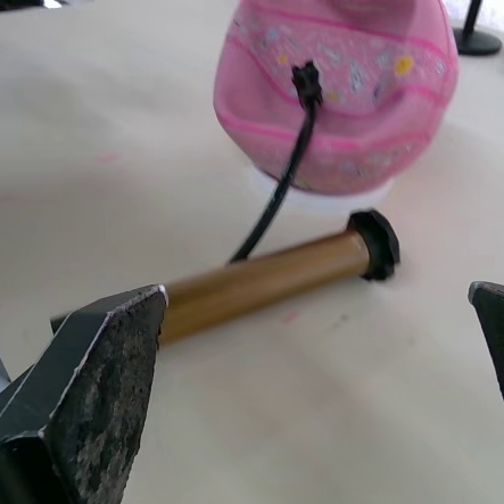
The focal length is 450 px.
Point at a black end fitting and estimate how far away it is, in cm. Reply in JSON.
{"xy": [371, 224], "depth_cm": 26.0}
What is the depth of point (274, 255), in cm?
24.2
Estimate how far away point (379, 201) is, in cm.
33.4
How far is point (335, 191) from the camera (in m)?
0.307
